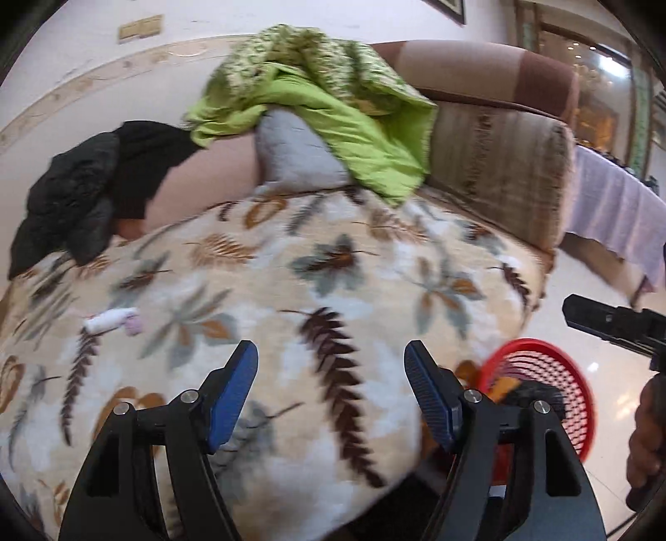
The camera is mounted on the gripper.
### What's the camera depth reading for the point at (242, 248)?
46.6 centimeters

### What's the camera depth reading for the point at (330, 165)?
64.4 centimeters

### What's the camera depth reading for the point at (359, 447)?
20.2 centimeters

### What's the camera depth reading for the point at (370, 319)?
32.1 centimeters

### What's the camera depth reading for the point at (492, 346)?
29.3 centimeters

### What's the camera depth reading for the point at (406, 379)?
25.5 centimeters

